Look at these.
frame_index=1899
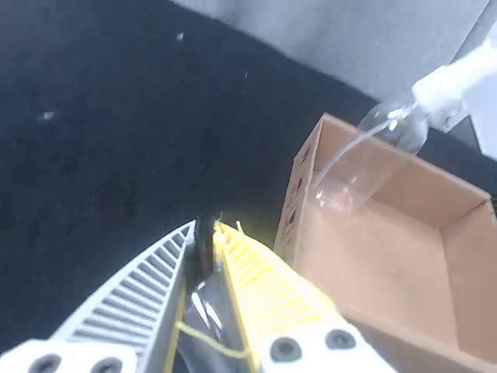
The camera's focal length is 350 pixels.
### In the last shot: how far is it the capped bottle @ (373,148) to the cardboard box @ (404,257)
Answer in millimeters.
100 mm

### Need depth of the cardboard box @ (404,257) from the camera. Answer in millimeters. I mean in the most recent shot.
294 mm

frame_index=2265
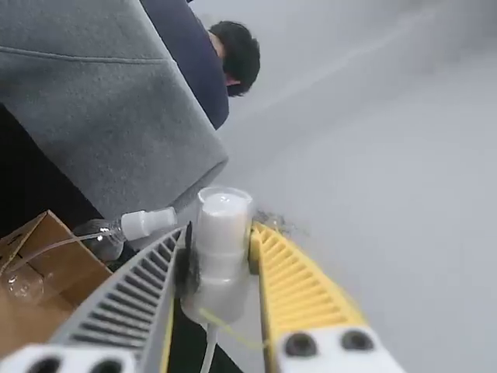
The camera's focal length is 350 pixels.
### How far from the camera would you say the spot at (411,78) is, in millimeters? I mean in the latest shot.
1311 mm

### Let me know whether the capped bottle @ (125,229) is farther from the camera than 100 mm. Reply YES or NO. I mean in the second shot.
YES

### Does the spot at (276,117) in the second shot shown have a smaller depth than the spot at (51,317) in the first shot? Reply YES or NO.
NO

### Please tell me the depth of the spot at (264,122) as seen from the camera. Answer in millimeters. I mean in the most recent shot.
1507 mm

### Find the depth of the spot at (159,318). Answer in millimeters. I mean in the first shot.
87 mm

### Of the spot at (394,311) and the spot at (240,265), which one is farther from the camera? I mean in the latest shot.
the spot at (394,311)

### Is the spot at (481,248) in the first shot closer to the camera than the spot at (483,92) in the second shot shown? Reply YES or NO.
YES

